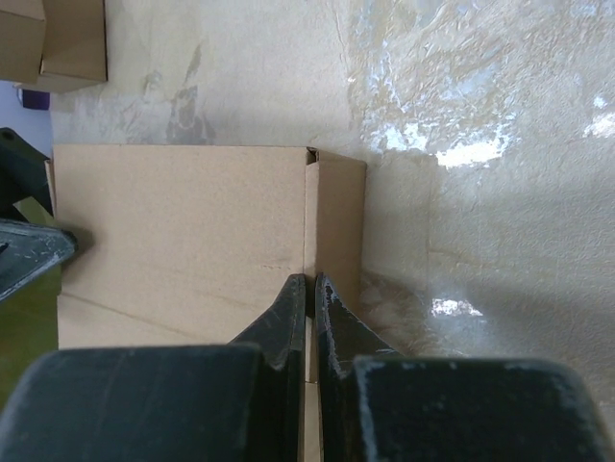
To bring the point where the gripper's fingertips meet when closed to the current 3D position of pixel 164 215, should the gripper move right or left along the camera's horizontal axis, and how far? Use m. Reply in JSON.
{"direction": "left", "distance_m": 0.072}

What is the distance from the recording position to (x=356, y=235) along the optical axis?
6.99 inches

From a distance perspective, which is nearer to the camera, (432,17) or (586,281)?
(586,281)

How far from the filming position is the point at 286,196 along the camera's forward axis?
14.8 cm

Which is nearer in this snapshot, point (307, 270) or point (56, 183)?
point (307, 270)

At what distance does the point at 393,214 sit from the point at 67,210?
19.3 centimetres

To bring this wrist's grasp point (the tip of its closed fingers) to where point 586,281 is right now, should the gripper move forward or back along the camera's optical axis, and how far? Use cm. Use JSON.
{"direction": "back", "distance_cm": 2.9}

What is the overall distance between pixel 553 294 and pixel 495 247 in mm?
24

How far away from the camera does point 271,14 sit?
8.53 inches

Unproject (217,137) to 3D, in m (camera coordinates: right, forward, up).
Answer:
(-0.071, 0.273, 0.072)

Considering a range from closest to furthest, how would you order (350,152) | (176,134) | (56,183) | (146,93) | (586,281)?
(586,281) → (350,152) → (56,183) → (176,134) → (146,93)

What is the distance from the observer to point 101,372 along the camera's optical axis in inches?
1.28

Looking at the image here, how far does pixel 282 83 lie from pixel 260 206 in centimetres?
9.7

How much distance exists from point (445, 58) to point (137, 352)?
0.501 feet

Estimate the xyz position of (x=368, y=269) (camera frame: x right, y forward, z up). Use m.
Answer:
(0.026, 0.185, -0.016)

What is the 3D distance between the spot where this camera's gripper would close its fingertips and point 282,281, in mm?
13

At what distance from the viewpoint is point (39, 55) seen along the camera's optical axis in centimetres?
38.1

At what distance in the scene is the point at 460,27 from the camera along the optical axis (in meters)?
0.140

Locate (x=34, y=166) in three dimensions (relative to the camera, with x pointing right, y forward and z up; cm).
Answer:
(-20.2, 26.8, 5.0)

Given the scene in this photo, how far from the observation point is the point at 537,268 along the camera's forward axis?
0.130 metres

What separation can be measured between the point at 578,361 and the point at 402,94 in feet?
0.393

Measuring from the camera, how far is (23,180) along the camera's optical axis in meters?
0.273

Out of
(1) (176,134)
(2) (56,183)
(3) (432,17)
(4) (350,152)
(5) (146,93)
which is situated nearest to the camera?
(3) (432,17)

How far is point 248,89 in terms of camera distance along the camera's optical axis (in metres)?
0.240

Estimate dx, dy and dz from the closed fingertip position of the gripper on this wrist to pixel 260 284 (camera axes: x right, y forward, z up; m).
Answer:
(-0.021, 0.010, -0.002)

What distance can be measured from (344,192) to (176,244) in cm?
8.6
